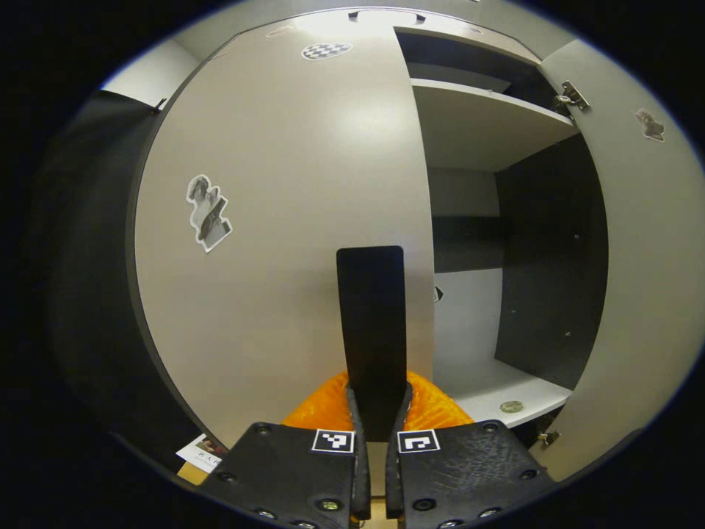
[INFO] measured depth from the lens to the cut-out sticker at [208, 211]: 149 mm.
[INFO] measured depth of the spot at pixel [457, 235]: 421 mm.
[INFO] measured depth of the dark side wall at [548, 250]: 259 mm.
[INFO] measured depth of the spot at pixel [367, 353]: 110 mm.
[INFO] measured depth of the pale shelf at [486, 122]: 212 mm.
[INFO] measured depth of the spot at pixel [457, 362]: 421 mm.
